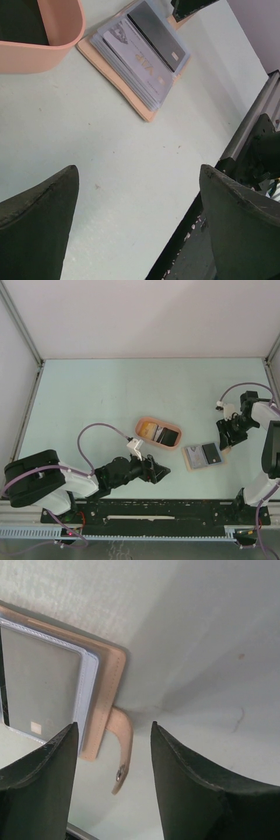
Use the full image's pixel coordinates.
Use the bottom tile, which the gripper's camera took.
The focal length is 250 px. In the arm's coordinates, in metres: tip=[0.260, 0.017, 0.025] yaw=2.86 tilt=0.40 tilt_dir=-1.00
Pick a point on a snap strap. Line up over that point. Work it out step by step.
Snap strap: pixel (124, 726)
Going straight down, the gripper lands at: (122, 710)
Gap right in the picture ~ 0.002 m
Gap up in the picture ~ -0.013 m
Picture right, in the arm's axes = (cos(yaw), sin(yaw)) = (cos(2.86), sin(2.86)) = (-0.961, 0.278)
Picture up, in the arm's axes = (-sin(yaw), cos(yaw)) = (-0.278, -0.961)
Move = gap right * picture right + gap up * picture up = 0.002 * (-0.961, 0.278) + (-0.013) * (-0.278, -0.961) = (0.002, 0.013) m
Target = tip + move = (0.260, 0.017) + (0.002, 0.013) = (0.262, 0.030) m
Length of the move = sqrt(0.002**2 + 0.013**2) = 0.013 m
Already lined up (within 0.02 m)? 0.013 < 0.02, so yes
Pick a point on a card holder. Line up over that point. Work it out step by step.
Card holder: pixel (107, 685)
Going straight down, the gripper lands at: (122, 710)
Gap right in the picture ~ -0.009 m
Gap up in the picture ~ 0.017 m
Picture right, in the arm's axes = (cos(yaw), sin(yaw)) = (cos(2.86), sin(2.86)) = (-0.961, 0.278)
Picture up, in the arm's axes = (-sin(yaw), cos(yaw)) = (-0.278, -0.961)
Move = gap right * picture right + gap up * picture up = -0.009 * (-0.961, 0.278) + 0.017 * (-0.278, -0.961) = (0.004, -0.019) m
Target = tip + move = (0.260, 0.017) + (0.004, -0.019) = (0.264, -0.002) m
Length of the move = sqrt(0.004**2 + (-0.019)**2) = 0.019 m
Already lined up (within 0.02 m)? 0.019 < 0.02, so yes
